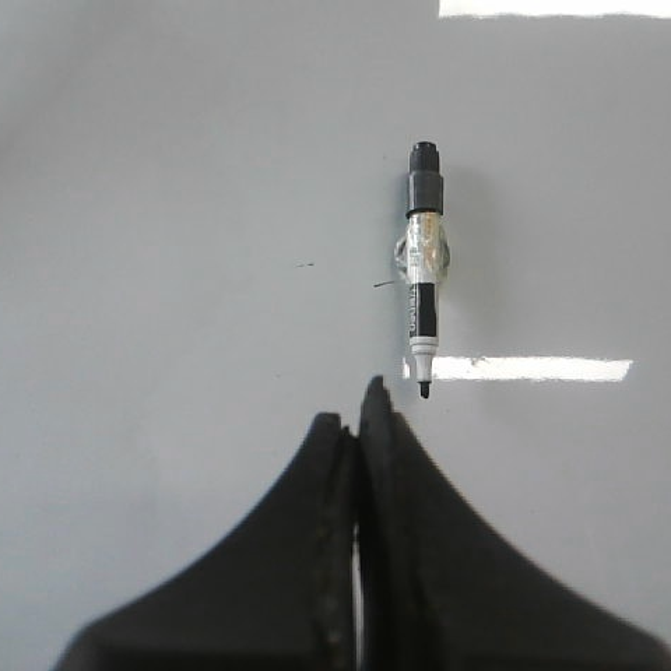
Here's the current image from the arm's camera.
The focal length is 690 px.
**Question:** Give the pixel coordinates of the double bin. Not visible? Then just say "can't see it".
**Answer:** can't see it

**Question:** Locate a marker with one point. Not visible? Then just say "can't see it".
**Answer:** 424,267

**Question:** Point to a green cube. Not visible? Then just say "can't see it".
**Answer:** can't see it

